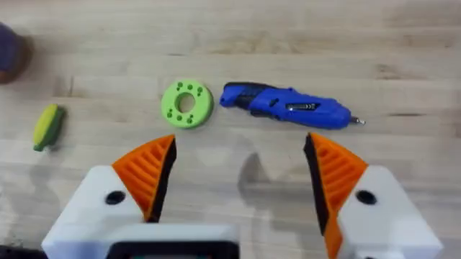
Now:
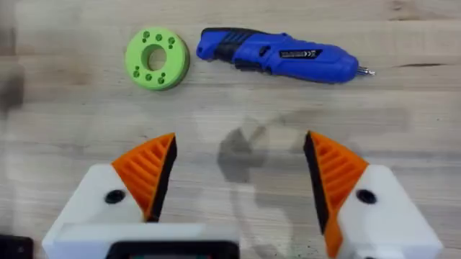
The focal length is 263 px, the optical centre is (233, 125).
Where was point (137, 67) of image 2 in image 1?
[170, 109]
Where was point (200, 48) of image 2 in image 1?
[223, 98]
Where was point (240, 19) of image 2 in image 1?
[256, 74]
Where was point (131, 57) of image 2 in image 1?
[166, 101]
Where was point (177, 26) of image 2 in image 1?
[206, 79]
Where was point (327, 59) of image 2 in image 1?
[324, 110]
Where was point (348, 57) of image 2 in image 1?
[343, 109]
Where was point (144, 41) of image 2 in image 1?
[178, 89]
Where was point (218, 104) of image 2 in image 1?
[236, 142]
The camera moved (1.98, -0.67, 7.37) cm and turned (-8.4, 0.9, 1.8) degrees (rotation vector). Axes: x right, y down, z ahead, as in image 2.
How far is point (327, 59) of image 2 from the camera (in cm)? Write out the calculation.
Same point in image 1: (324, 110)
Lens distortion: small
Corrected for the turn = (324, 110) rotated by (8.4, -0.9, -1.8) degrees = (320, 68)
Parallax in y = 68 - 59 = 9 px, too small to triangulate
Estimated depth ≈ 31.2 cm
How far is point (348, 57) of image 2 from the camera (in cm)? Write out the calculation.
Same point in image 1: (343, 109)
Lens distortion: small
Corrected for the turn = (343, 109) rotated by (8.4, -0.9, -1.8) degrees = (339, 66)
Parallax in x = 339 - 348 = -9 px, too small to triangulate
Estimated depth ≈ 30.7 cm
